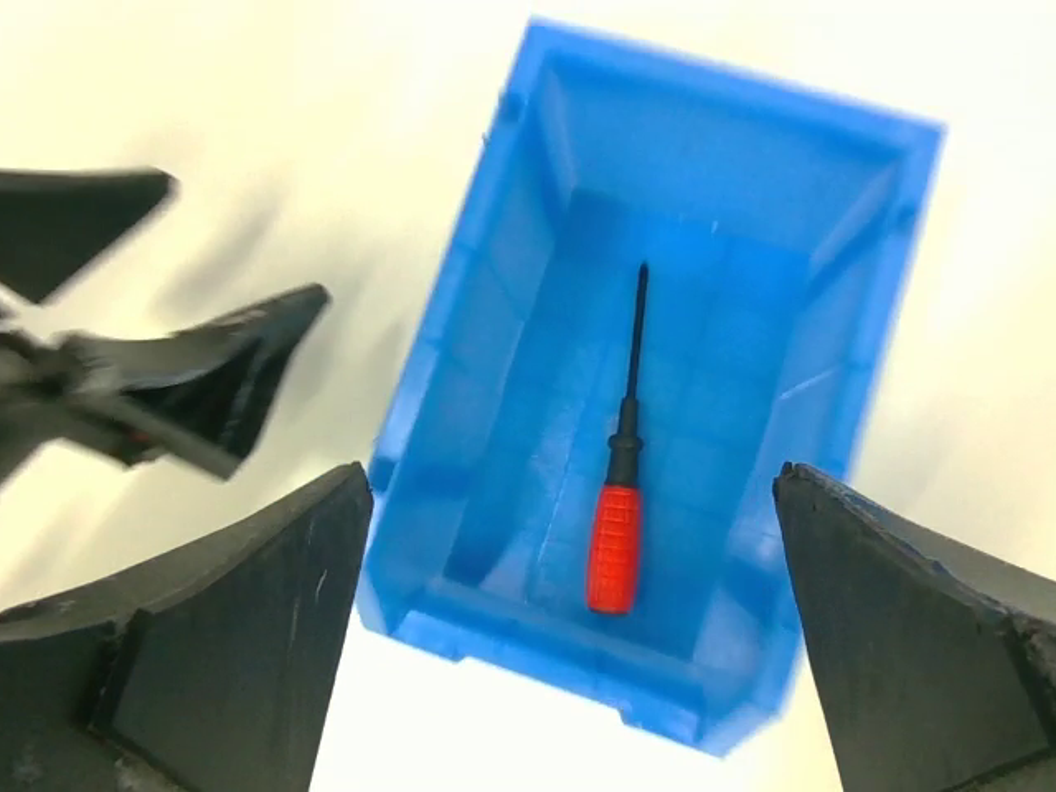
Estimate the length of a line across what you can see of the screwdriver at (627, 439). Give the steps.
Actual size ≈ 16.3 cm
Edges: (608, 612), (647, 266)
Size in the image = √((647 − 608)² + (612 − 266)²) = 348 px
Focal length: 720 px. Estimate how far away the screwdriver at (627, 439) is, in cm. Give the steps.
Depth = focal length × actual size ÷ size in the image = 720 × 16.3 ÷ 348 = 33.7 cm
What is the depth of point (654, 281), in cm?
35.0
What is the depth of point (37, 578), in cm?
34.8
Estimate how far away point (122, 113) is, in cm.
37.4
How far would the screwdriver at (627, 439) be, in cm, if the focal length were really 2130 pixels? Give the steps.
Depth = focal length × actual size ÷ size in the image = 2130 × 16.3 ÷ 348 = 99.8 cm
